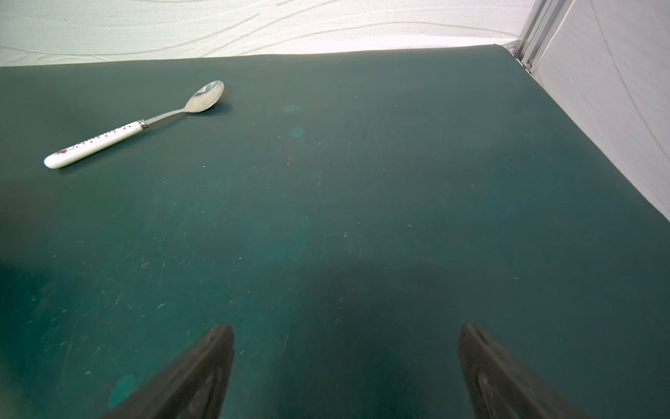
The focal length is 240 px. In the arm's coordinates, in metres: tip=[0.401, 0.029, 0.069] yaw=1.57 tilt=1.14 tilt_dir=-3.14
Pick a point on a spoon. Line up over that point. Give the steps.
Spoon: pixel (208, 95)
Going straight down, the gripper lands at: (348, 364)
Error right in the picture ~ -0.170 m
Error up in the picture ~ 0.263 m
Picture right, in the arm's axes = (cos(yaw), sin(yaw)) = (cos(1.57), sin(1.57)) = (0.001, 1.000)
Picture up, in the arm's axes = (-sin(yaw), cos(yaw)) = (-1.000, 0.001)
Move = error right * picture right + error up * picture up = -0.170 * (0.001, 1.000) + 0.263 * (-1.000, 0.001) = (-0.263, -0.170) m
Goal = tip + move = (0.401, 0.029) + (-0.263, -0.170) = (0.138, -0.141) m
Length of the move = sqrt((-0.263)**2 + (-0.170)**2) = 0.313 m
Already lined up (within 0.02 m)? 0.313 >= 0.02, so no
